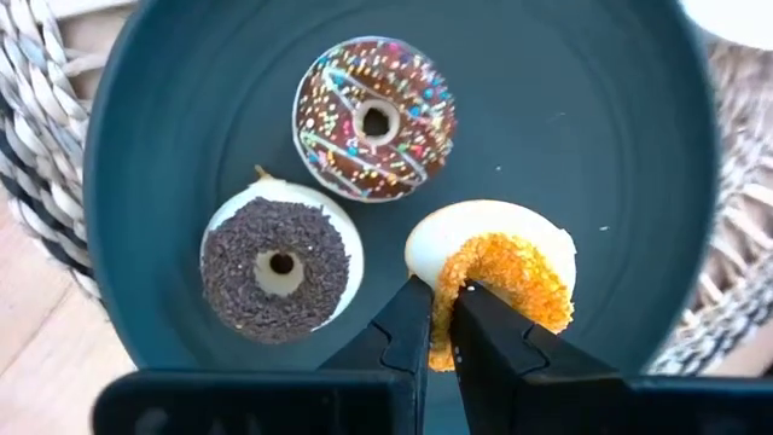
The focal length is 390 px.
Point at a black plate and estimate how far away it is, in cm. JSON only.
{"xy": [583, 140], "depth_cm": 14.6}
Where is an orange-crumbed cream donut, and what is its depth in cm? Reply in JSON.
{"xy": [487, 242], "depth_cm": 9.2}
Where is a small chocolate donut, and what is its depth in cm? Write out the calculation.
Location: (375, 120)
Edges: (323, 53), (421, 183)
Span in the image = √((421 − 323)² + (183 − 53)²) = 163 px
Real span ≈ 4.6 cm
Depth = focal length × real span / span in the image = 390 × 4.6 / 163 = 11.0 cm
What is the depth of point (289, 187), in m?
0.117
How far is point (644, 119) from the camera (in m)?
0.140
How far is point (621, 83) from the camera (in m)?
0.138
